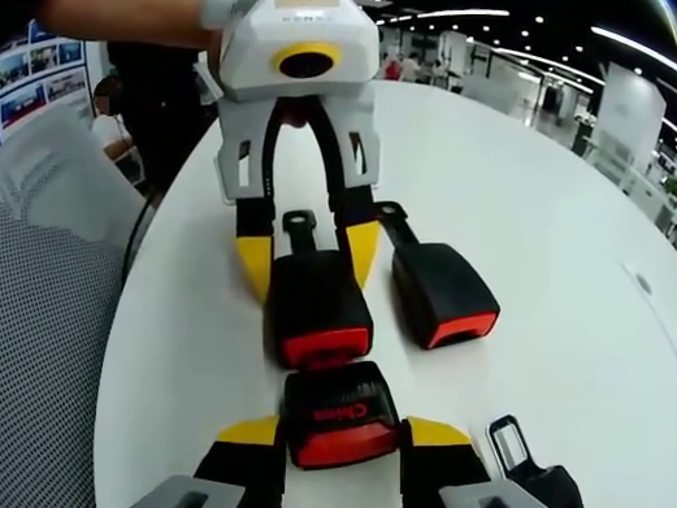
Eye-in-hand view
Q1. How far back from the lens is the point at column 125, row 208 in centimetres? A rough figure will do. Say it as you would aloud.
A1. Twenty-three centimetres

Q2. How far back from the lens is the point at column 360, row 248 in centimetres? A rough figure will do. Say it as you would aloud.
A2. Eighteen centimetres

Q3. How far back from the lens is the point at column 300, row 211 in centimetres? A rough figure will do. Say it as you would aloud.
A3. Twenty-six centimetres

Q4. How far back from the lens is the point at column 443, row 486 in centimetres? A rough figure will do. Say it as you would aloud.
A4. Five centimetres

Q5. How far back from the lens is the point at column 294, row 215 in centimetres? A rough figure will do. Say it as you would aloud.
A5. Twenty-five centimetres

